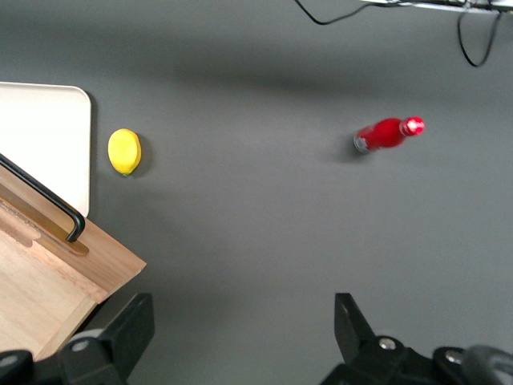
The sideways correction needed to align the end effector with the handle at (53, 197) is 0.22 m left.
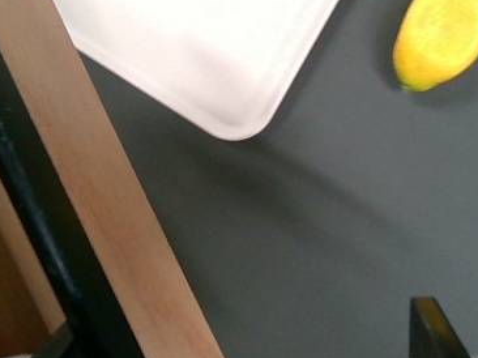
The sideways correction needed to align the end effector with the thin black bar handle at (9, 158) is 0.05 m left.
